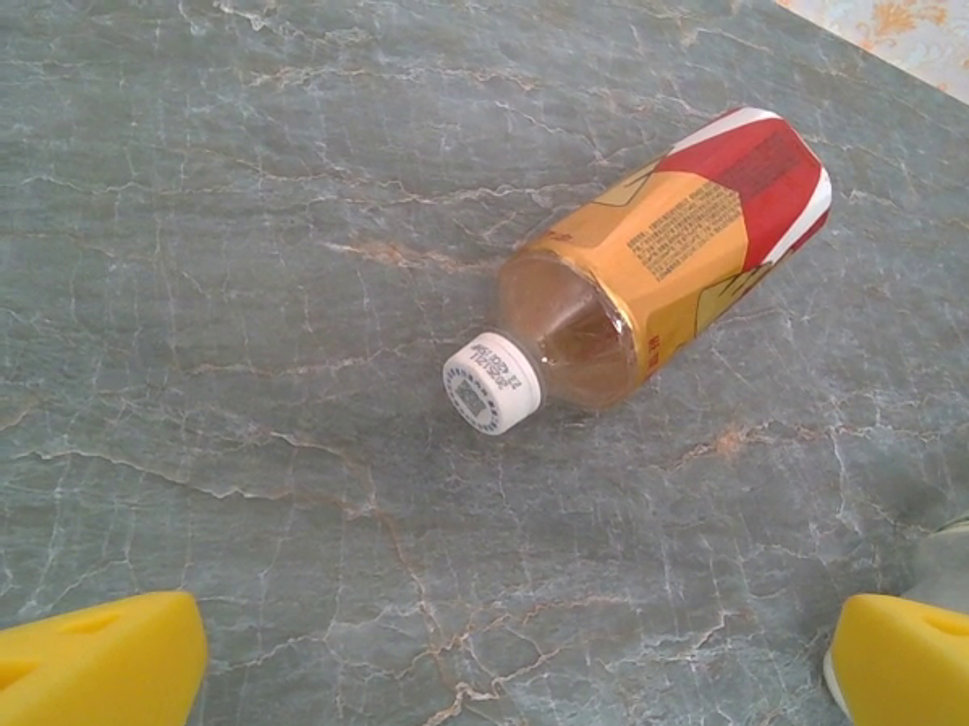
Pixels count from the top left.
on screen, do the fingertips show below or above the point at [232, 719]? above
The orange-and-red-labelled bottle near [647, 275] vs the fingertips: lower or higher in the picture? higher
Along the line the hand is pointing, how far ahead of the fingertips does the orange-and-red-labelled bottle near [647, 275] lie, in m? about 0.134 metres
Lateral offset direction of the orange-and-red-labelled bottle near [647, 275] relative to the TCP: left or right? right
